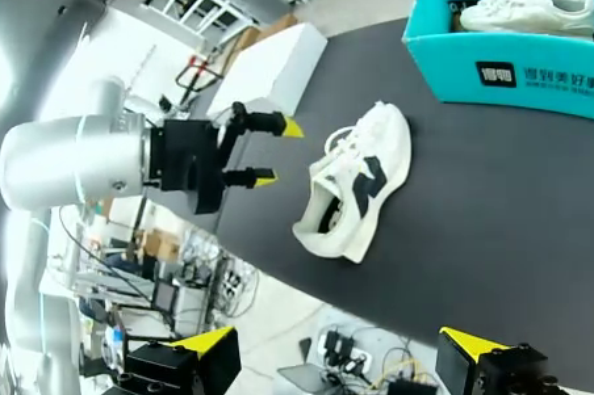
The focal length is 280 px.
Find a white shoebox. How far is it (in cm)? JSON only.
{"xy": [268, 76], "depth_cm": 63.3}
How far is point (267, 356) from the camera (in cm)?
158.3
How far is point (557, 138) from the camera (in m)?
0.309
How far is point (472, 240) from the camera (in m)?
0.368
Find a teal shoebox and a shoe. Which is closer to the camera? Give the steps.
Teal shoebox: pixel (502, 79), depth ≈ 31.2 cm
Shoe: pixel (365, 164), depth ≈ 41.8 cm
Compare the depths: 31.2 < 41.8
Closer: teal shoebox
